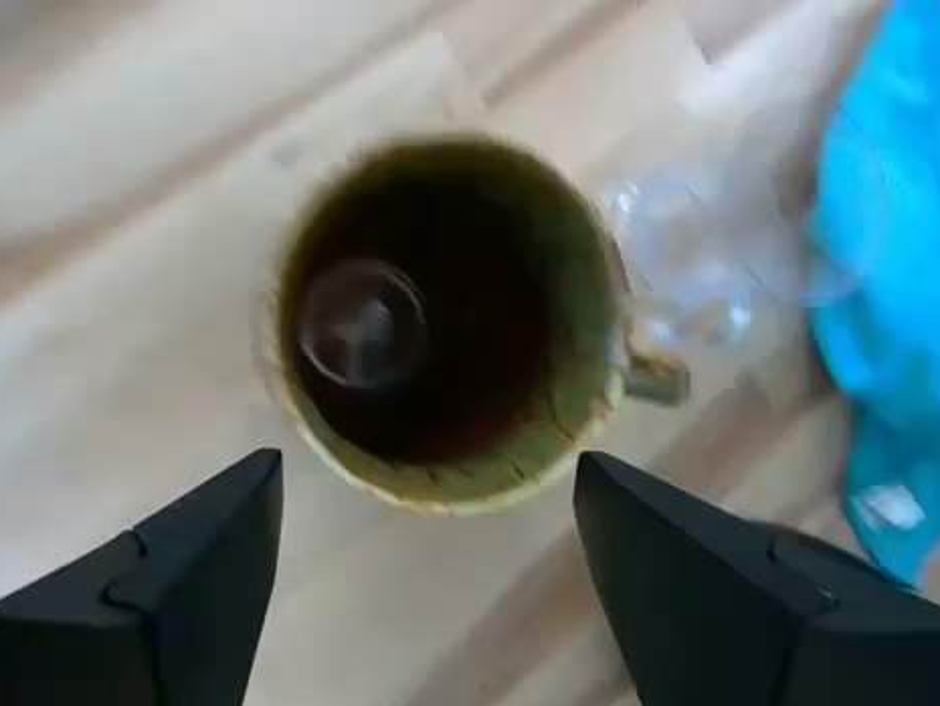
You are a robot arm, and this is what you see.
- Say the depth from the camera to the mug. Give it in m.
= 0.276
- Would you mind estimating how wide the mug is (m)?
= 0.105
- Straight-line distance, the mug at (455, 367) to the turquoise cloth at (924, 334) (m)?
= 0.259
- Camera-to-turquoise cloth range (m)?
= 0.337
